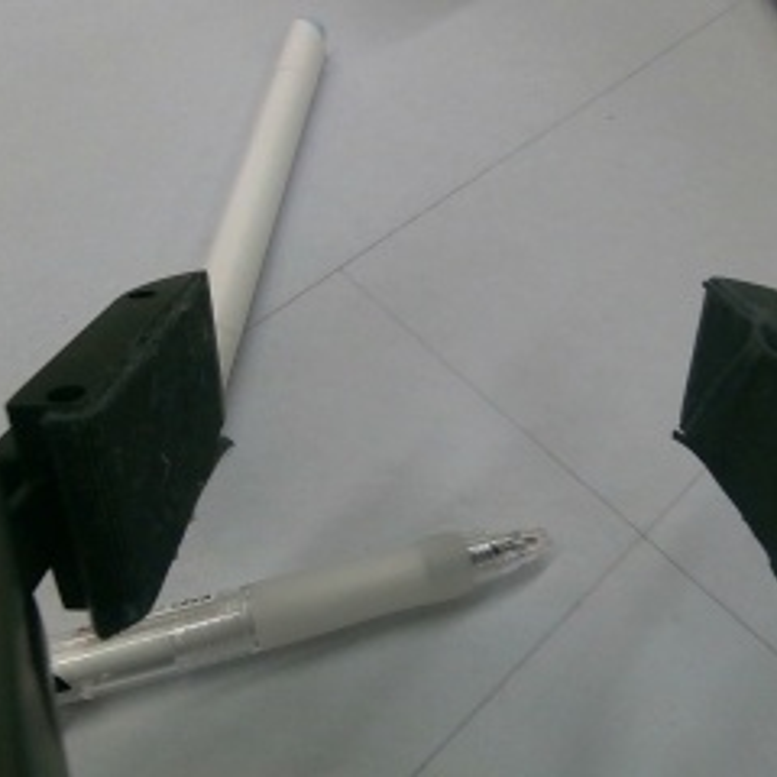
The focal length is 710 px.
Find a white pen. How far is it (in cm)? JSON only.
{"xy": [263, 179], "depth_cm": 17.8}
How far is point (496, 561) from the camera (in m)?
0.126
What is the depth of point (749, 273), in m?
0.170
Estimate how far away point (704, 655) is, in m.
0.124
